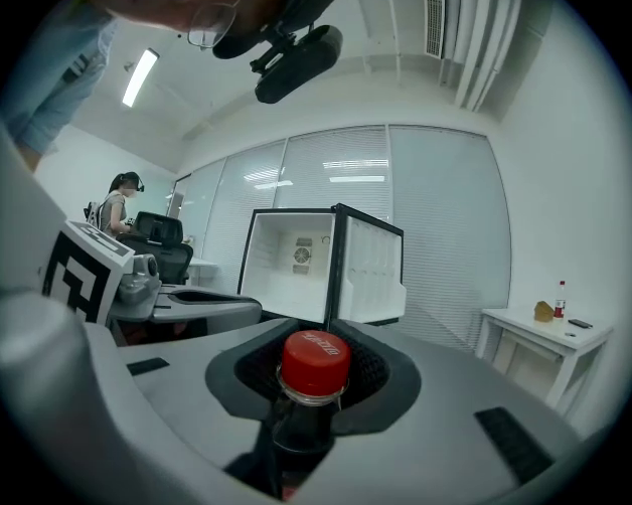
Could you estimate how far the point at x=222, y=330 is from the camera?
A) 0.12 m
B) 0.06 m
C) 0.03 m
A
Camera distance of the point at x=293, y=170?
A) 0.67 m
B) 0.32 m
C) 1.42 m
C
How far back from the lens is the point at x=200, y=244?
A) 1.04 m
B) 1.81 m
B
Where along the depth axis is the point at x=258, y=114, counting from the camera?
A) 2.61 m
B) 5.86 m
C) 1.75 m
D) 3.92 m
C
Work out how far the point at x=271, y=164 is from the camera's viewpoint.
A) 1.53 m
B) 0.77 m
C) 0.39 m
A
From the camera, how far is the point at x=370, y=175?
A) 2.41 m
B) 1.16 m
B
